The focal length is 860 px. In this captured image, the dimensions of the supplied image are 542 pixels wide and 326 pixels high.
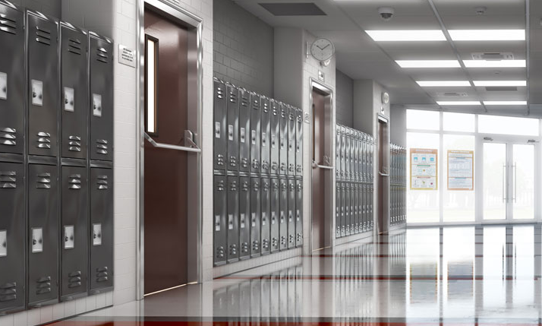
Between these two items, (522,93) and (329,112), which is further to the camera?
(522,93)

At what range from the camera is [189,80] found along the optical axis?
8337 mm

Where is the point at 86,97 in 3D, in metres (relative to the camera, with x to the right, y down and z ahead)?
(-1.32, -0.47, 6.15)

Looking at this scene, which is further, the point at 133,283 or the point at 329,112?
the point at 329,112

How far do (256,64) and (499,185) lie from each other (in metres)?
15.7

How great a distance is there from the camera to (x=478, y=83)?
57.9 ft

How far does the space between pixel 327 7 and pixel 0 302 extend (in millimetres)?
6677

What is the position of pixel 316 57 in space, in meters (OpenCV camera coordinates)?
(0.64, -1.47, 12.06)

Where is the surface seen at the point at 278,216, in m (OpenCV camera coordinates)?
(0.10, 0.68, 10.87)

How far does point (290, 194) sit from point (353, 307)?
16.5 feet

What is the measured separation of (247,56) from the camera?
434 inches

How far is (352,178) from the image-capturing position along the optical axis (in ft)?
50.8

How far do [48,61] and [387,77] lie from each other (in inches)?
470

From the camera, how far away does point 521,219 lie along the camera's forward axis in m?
25.5

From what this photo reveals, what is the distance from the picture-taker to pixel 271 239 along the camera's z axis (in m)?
10.6

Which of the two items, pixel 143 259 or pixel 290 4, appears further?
pixel 290 4

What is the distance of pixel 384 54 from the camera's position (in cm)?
1409

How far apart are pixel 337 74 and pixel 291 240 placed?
18.5ft

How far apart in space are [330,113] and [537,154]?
1361 cm

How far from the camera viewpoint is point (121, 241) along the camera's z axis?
6.66m

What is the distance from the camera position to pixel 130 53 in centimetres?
688

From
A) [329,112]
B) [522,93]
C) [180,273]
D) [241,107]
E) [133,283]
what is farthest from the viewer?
[522,93]

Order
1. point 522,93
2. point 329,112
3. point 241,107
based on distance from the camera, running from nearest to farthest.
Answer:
point 241,107 < point 329,112 < point 522,93
